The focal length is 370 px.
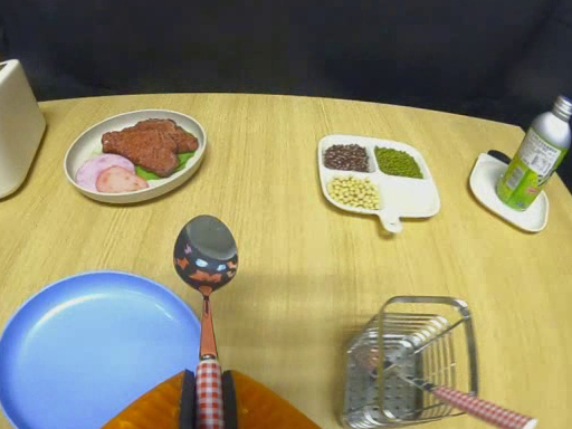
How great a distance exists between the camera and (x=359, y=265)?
14.61 inches

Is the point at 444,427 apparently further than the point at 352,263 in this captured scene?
No

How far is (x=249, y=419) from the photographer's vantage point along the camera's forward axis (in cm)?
9.8

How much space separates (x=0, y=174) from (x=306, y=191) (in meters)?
0.401

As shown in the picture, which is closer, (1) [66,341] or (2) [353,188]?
(1) [66,341]

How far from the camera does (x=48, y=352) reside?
0.843 ft

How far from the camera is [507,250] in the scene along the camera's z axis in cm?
39.7

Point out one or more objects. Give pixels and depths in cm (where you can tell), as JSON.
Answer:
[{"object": "fork", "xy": [469, 404]}, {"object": "bottle", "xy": [536, 153]}, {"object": "wire cutlery holder", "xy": [409, 361]}, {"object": "round wooden table", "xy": [288, 280], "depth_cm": 35.1}, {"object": "spoon", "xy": [205, 257], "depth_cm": 18.8}, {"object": "blue plate", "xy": [77, 358], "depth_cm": 26.1}]

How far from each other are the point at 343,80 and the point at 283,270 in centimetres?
47.4

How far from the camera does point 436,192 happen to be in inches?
17.27

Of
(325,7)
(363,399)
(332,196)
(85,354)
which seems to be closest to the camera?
(363,399)

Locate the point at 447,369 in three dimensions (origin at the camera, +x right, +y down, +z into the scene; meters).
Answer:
(0.157, 0.157, 0.287)

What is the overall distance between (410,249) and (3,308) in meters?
0.446

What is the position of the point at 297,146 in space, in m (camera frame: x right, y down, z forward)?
(0.019, -0.109, 0.512)

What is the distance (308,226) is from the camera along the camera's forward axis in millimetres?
405

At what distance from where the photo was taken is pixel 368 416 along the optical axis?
21.7cm

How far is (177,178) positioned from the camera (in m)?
0.408

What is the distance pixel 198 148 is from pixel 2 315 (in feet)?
1.129
